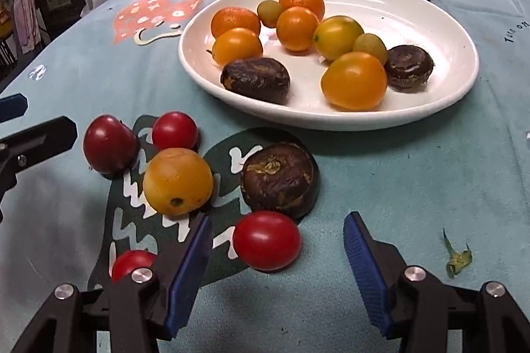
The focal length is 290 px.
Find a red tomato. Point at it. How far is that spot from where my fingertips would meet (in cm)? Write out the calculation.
Where the fingertips would meet: at (282, 225), depth ≈ 12.9 cm
Red tomato: at (266, 241), depth ≈ 11.8 cm
Ahead = object depth - fingertip depth = 11.8 - 12.9 = -1.1 cm
Right of the fingertips ≈ -0.7 cm
Down from the fingertips ≈ 0.4 cm
Distance = √(ahead² + right² + down²) = √((-1.1)² + (-0.7)² + 0.4²) = 1.4 cm
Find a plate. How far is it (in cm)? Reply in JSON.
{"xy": [448, 94], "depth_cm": 16.0}
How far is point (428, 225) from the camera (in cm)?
13.0
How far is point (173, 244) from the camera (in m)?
0.09
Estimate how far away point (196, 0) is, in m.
0.37
